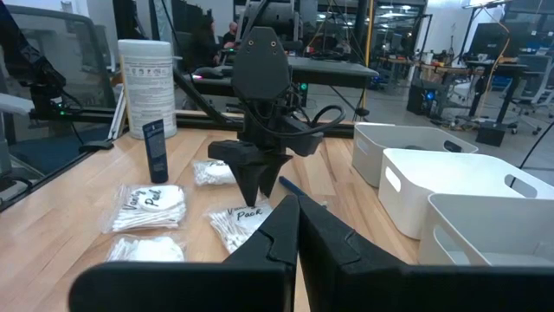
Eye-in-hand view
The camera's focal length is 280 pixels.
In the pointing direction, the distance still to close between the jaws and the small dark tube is 32.5 cm.
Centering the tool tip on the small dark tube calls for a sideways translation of 20.1 cm to the left.
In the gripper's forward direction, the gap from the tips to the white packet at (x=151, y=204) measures 22.0 cm.
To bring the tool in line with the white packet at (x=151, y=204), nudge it left.
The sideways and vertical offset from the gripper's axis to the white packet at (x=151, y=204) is 17.1 cm to the left and 12.8 cm down.
